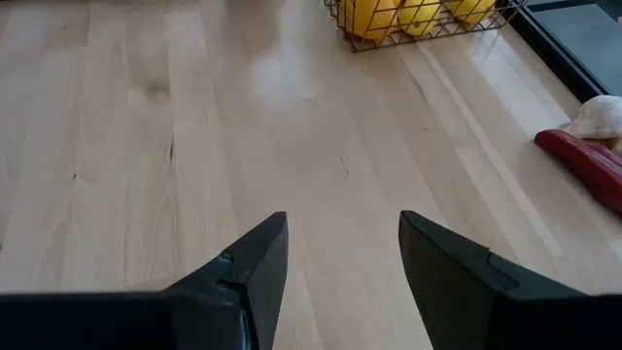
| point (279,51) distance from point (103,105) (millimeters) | 209 |
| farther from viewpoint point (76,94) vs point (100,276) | point (76,94) |
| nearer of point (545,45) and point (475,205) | point (475,205) |
